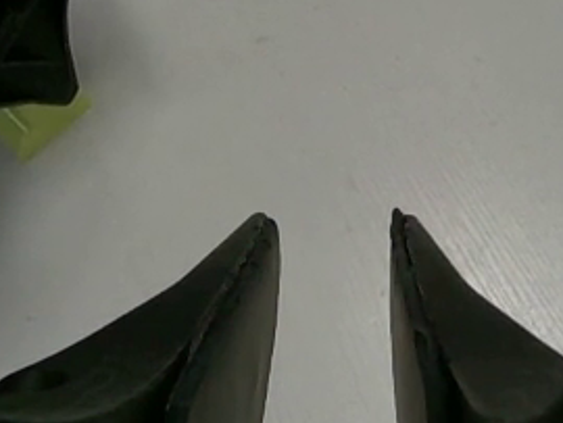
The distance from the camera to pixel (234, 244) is 12.6 cm.
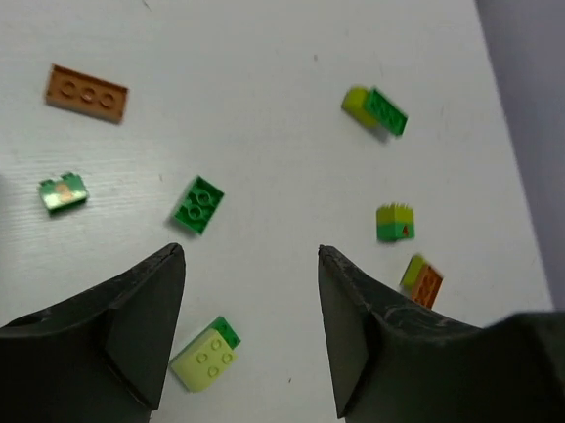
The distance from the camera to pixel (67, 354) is 6.2 cm.
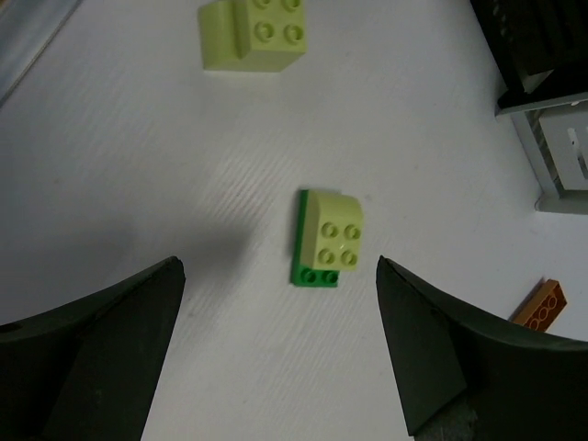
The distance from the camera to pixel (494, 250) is 32.4 cm.
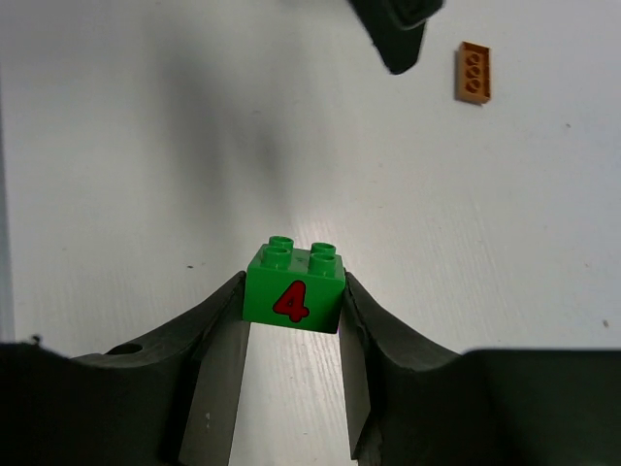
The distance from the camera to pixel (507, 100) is 40.0 cm.
